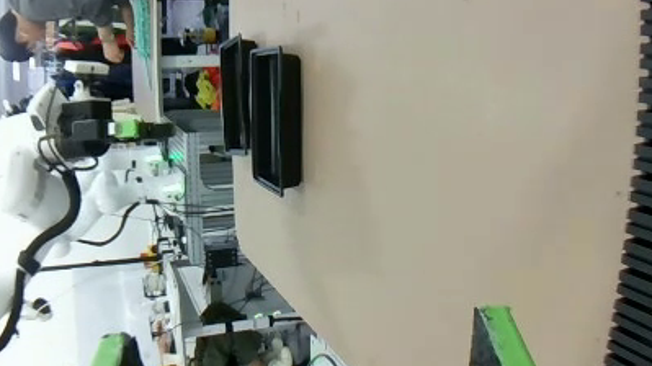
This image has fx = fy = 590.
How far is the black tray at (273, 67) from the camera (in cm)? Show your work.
Real span ≈ 19.0 cm
Opposite edges: (276, 48), (276, 191)
Apparent span = 191 - 48 = 143 px
Distance = focal length × real span / apparent span = 590 × 19.0 / 143 = 78.4 cm
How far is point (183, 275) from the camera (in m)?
2.841
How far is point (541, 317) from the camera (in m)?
0.360
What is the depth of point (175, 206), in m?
2.588
